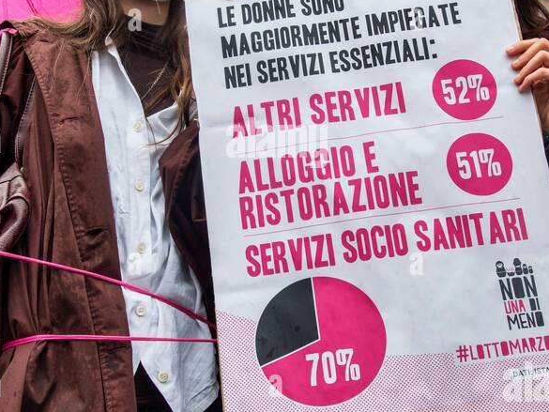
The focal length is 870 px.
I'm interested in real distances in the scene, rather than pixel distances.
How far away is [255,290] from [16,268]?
0.48 m

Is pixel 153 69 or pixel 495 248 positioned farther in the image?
pixel 153 69

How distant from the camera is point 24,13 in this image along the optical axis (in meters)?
4.45

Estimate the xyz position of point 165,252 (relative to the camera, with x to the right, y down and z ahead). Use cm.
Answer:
(-23, 10, 183)

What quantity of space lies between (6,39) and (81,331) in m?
0.69

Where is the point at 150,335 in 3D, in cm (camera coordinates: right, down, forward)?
(-25, 26, 174)

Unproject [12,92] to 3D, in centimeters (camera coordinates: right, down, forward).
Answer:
(-56, -24, 186)

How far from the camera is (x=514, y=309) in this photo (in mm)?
1631

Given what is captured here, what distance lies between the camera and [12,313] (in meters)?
1.70

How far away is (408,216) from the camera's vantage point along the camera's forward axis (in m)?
1.70

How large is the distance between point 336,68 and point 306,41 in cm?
9

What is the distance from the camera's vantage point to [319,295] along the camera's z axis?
166 centimetres

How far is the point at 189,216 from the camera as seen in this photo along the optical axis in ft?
6.04

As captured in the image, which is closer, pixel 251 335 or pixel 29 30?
pixel 251 335

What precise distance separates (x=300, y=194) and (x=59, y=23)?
73 centimetres

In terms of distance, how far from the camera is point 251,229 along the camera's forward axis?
1706 millimetres

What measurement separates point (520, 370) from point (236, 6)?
938 mm

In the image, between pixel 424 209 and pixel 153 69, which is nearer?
pixel 424 209

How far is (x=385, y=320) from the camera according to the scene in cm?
165

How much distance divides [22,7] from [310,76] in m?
2.99

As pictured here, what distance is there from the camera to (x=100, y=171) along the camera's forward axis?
180 centimetres
